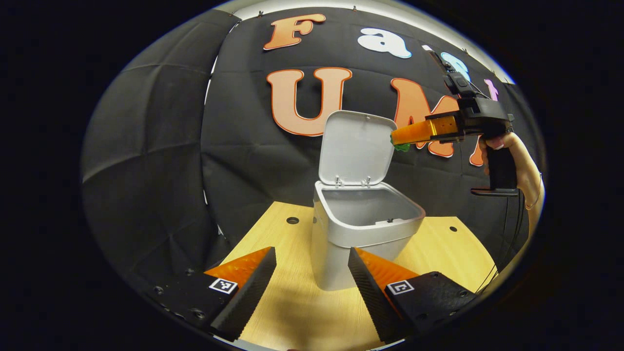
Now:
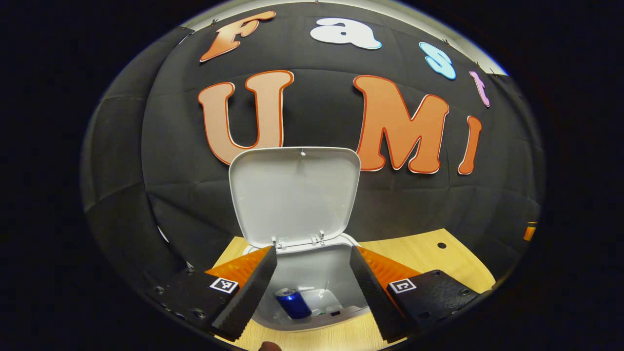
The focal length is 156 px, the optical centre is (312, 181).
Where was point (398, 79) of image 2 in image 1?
[422, 82]
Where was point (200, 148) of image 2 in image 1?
[263, 118]
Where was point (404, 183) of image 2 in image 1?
[424, 161]
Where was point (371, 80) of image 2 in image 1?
[403, 82]
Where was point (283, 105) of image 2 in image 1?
[343, 93]
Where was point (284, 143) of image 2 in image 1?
hidden
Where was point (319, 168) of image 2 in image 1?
[373, 131]
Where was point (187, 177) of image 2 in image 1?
[247, 141]
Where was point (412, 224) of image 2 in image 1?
[429, 201]
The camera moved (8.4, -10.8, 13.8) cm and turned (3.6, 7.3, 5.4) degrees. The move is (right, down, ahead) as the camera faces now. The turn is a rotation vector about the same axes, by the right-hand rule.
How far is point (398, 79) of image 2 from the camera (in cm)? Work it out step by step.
Same point in image 1: (422, 82)
Lens distortion: too large to triangulate
Depth by eye ≈ 31.4 cm
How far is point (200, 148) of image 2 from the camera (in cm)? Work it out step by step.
Same point in image 1: (263, 118)
Lens distortion: too large to triangulate
Depth by eye ≈ 40.5 cm
